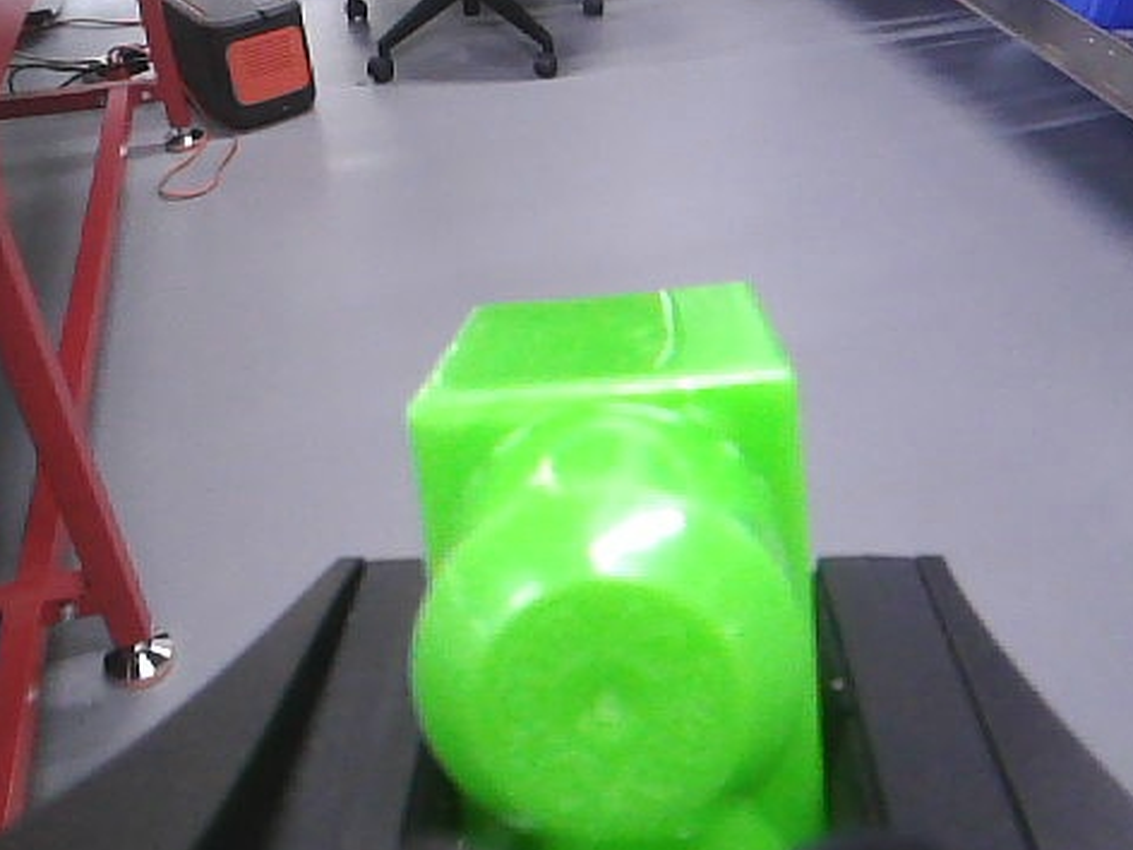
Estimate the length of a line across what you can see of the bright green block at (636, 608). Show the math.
Actual size ≈ 2.8 cm
Opposite edges: (420, 620), (811, 600)
Size in pixels = √((811 − 420)² + (620 − 600)²) = 392 px
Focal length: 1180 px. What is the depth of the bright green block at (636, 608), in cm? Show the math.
Distance = focal length × actual size ÷ size in pixels = 1180 × 2.8 ÷ 392 = 8.4 cm
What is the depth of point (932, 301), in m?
1.99
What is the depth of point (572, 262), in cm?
208.0
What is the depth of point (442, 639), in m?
0.08
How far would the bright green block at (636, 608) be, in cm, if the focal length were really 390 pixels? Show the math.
Distance = focal length × actual size ÷ size in pixels = 390 × 2.8 ÷ 392 = 2.8 cm
